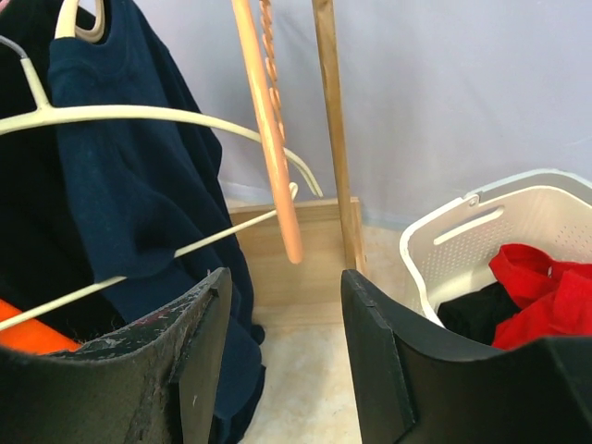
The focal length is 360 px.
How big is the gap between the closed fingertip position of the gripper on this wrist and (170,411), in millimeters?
79

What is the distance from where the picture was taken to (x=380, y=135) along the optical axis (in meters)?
0.596

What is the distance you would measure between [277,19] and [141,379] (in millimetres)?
557

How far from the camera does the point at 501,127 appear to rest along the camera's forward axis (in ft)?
1.667

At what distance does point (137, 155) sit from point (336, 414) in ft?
1.401

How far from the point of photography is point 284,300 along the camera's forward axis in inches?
24.59

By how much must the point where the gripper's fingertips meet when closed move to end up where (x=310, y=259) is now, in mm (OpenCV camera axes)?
(30, 43, 521)

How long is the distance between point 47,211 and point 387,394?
10.12 inches

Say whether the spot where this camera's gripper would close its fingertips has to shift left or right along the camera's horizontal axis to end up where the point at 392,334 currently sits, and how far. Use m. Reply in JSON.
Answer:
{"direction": "right", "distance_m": 0.026}

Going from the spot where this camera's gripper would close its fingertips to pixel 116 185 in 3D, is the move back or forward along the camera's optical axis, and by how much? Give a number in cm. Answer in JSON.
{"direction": "forward", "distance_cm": 9.1}

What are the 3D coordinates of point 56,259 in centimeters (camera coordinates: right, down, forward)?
(-16.4, 2.4, 24.6)

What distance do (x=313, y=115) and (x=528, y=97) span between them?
1.028 ft

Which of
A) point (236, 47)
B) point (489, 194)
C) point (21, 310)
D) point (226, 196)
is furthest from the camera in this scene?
point (226, 196)

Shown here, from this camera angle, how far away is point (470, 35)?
438 mm

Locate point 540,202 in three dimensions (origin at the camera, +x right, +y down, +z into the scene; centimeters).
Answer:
(33.8, -3.2, 49.5)

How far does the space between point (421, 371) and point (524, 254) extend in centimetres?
54.4

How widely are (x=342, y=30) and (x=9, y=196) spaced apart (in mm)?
440

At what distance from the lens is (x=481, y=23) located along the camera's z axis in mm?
424

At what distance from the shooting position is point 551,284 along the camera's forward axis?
0.445 metres

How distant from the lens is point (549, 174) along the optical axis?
0.469m

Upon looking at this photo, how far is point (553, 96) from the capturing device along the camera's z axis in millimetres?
453

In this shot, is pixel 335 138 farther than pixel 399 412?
Yes

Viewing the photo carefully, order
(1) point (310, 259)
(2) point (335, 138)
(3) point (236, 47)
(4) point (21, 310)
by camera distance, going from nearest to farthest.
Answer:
(4) point (21, 310), (2) point (335, 138), (3) point (236, 47), (1) point (310, 259)

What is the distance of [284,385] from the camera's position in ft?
1.762

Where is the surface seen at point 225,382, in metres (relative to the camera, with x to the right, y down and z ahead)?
(-0.079, 0.176, 0.402)

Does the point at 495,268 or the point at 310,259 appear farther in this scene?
the point at 310,259

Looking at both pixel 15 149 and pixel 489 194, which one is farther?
pixel 489 194
